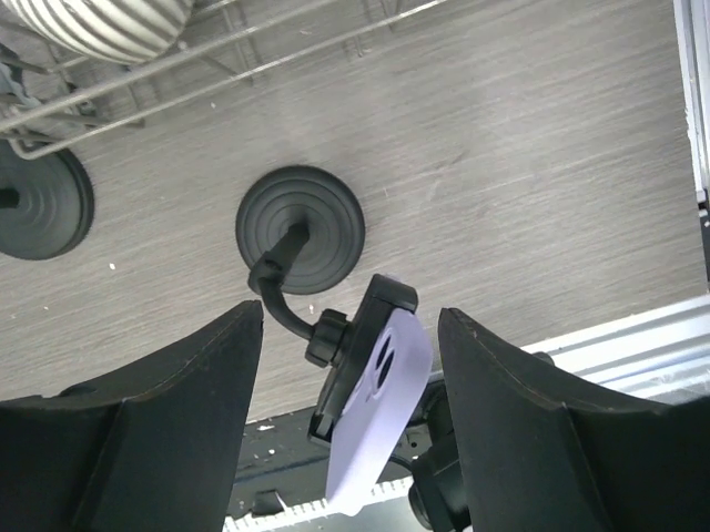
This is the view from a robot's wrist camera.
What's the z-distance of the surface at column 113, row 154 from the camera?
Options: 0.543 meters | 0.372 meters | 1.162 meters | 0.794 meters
0.372 meters
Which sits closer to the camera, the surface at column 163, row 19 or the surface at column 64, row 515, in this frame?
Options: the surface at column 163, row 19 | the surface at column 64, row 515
the surface at column 64, row 515
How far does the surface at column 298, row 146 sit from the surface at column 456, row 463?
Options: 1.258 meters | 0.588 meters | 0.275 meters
0.275 meters
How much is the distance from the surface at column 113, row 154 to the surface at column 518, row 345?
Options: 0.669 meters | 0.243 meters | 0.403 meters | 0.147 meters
0.403 meters
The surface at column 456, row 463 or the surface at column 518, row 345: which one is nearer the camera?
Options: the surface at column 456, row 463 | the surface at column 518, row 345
the surface at column 456, row 463
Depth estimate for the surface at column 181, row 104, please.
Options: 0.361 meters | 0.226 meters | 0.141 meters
0.361 meters
